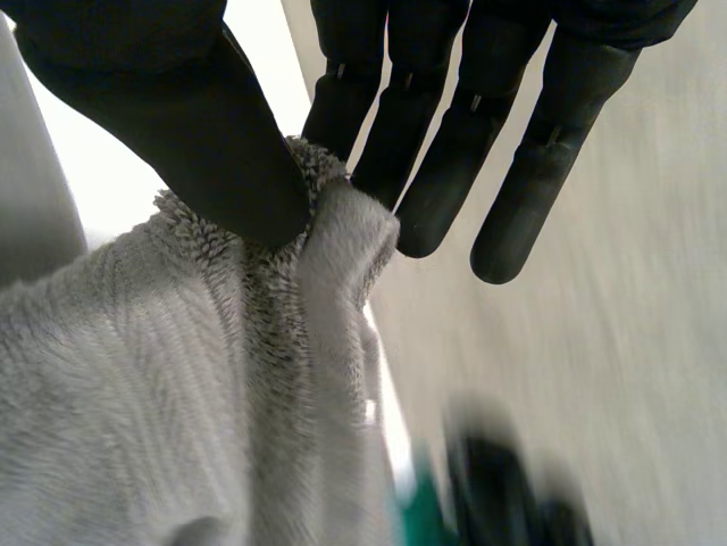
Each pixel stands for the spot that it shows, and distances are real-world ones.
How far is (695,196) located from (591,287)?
156 mm

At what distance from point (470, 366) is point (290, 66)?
1.656 ft

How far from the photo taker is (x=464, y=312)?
2.042ft

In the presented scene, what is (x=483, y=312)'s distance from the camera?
2.011ft

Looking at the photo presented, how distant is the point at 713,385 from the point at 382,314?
0.415 meters

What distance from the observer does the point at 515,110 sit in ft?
1.941

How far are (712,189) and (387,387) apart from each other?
0.474m

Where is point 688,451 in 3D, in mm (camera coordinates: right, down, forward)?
(396, 218, 533)

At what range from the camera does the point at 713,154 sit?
517mm

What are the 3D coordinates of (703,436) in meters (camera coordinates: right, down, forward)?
(0.409, 0.198, 0.527)

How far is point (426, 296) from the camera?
0.640 metres

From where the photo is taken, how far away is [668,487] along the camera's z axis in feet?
1.775

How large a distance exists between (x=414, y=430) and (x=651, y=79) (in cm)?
55.2

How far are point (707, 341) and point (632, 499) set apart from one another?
0.711ft

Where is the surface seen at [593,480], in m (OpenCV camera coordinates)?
(0.301, 0.271, 0.570)

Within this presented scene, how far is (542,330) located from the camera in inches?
23.12

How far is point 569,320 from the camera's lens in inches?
22.65

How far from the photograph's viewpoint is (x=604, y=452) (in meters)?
0.564
